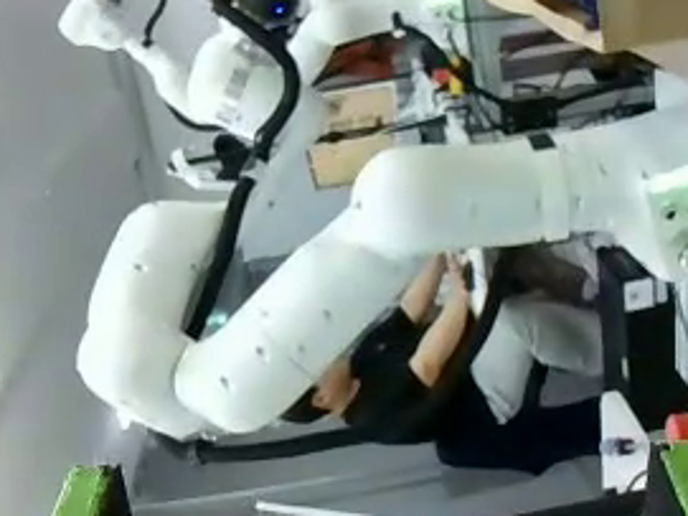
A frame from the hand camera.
Relative to the camera, point x=460, y=54 sits at a depth of 2.50 metres.
Point x=222, y=77 appears at a camera distance of 1.12 metres.
The scene depth at point x=582, y=430 is 3.20 metres.
